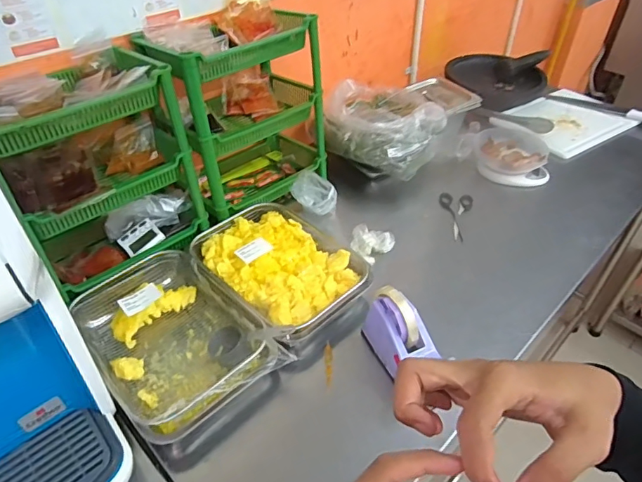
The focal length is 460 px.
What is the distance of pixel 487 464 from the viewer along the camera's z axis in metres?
0.238

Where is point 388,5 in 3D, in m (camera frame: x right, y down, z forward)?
(0.179, -0.630, 1.240)

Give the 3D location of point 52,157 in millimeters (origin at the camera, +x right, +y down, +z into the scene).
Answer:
(-429, -134, 741)

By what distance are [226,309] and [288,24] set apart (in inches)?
23.20

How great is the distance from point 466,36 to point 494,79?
25.0 centimetres

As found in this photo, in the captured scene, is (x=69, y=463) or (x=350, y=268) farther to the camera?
(x=350, y=268)

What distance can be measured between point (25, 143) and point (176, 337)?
34.8 cm

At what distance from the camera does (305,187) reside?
96.6 centimetres

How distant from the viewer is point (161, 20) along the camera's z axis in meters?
0.842

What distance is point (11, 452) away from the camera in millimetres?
527

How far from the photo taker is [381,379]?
0.733m

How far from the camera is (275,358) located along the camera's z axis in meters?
0.646

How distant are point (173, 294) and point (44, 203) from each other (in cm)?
25.0

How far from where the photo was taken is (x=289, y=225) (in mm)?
879

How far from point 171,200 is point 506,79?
108.0cm

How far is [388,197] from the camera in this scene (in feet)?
3.609

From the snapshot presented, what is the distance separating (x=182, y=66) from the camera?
72.2 centimetres

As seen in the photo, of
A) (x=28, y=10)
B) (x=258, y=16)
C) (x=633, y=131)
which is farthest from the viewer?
(x=633, y=131)

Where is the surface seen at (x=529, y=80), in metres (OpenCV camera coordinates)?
(0.623, -0.480, 1.389)

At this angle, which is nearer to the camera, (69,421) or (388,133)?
(69,421)

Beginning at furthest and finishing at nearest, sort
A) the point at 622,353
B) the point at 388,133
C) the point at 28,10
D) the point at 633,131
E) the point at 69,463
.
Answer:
the point at 622,353
the point at 633,131
the point at 388,133
the point at 28,10
the point at 69,463

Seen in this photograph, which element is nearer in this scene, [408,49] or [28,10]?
[28,10]

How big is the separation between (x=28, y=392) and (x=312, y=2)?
994mm
